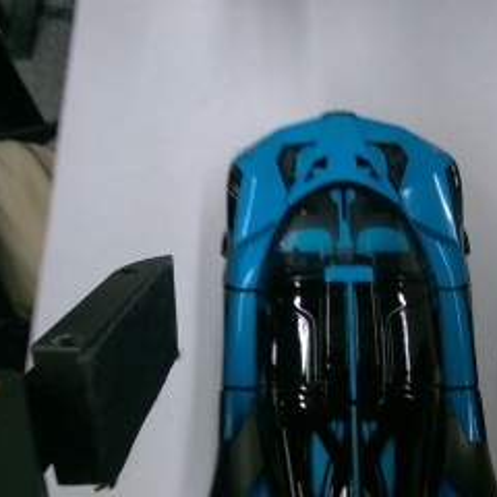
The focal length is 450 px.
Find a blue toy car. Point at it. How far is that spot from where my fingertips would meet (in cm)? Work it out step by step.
Where the fingertips would meet: at (333, 274), depth ≈ 11.2 cm
Blue toy car: at (355, 419), depth ≈ 9.8 cm
Ahead = object depth - fingertip depth = 9.8 - 11.2 = -1.4 cm
Right of the fingertips ≈ 0.4 cm
Down from the fingertips ≈ 3.1 cm
Total distance = √(ahead² + right² + down²) = √((-1.4)² + 0.4² + 3.1²) = 3.4 cm
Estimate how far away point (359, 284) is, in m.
0.108
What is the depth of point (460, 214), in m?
0.125
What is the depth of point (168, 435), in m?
0.128
